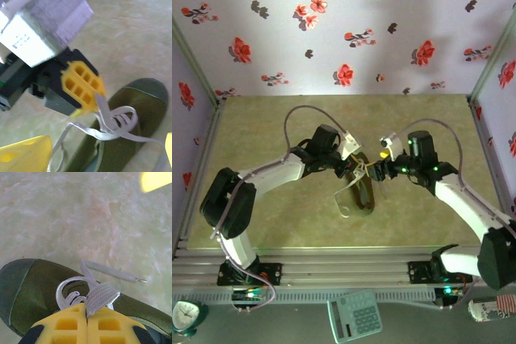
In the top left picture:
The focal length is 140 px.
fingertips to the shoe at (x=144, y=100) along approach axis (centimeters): 14.4
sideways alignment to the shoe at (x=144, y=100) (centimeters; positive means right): 6.6
